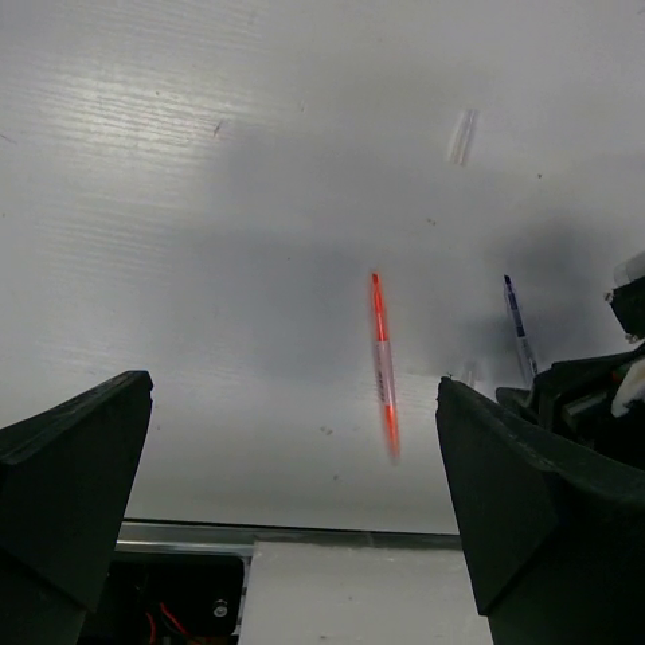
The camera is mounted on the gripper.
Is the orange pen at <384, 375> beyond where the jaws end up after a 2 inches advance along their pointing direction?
yes

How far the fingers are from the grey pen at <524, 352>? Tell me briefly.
Close to 11.0 inches.

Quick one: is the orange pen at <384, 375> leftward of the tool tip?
no

